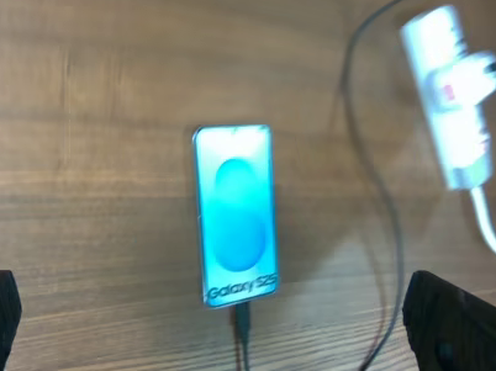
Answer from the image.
(1) For the next grasp on the phone at [231, 147], shift left or shift right?
Solution: To grasp the phone at [231, 147], the jaws have to slide right.
(2) Measured only along the gripper's pointing direction, how far away from the fingertips is the phone at [231, 147]?
Solution: Only counting the approach direction, the phone at [231, 147] is forward of the fingertip plane by 9.0 inches.
